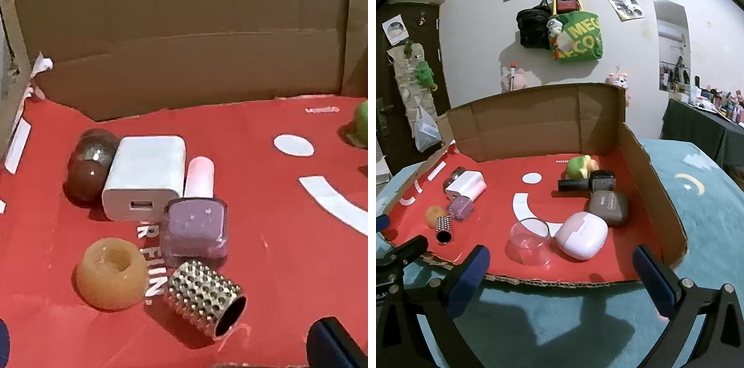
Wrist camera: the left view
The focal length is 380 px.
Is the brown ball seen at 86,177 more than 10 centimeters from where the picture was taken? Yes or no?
yes
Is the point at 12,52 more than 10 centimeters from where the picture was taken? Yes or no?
yes
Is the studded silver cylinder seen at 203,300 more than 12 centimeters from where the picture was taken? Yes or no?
yes
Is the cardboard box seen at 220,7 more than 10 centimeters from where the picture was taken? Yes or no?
yes
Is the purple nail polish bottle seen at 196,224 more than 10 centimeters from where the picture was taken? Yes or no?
yes
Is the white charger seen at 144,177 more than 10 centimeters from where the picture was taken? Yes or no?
yes
